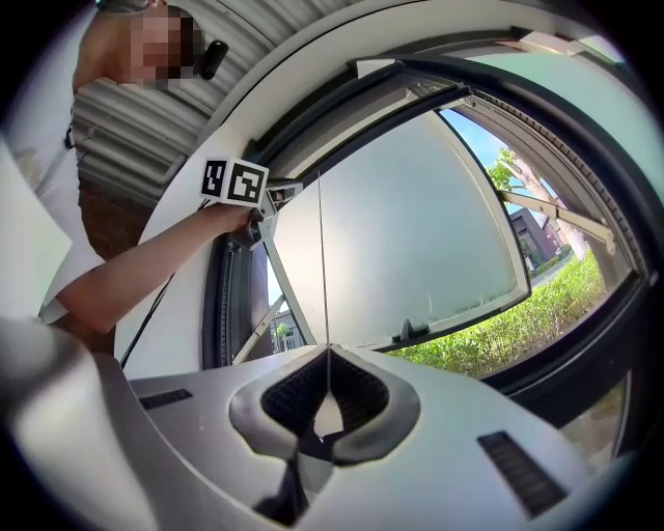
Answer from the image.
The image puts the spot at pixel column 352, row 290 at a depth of 53.7 cm.
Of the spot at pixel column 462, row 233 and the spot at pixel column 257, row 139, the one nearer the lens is the spot at pixel column 462, row 233.
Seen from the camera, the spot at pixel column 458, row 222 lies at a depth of 37.8 cm.
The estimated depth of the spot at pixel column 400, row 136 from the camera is 41.1 cm.
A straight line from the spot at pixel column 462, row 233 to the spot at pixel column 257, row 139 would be 145.9 cm long.
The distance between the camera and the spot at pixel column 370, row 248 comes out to 49.8 cm.
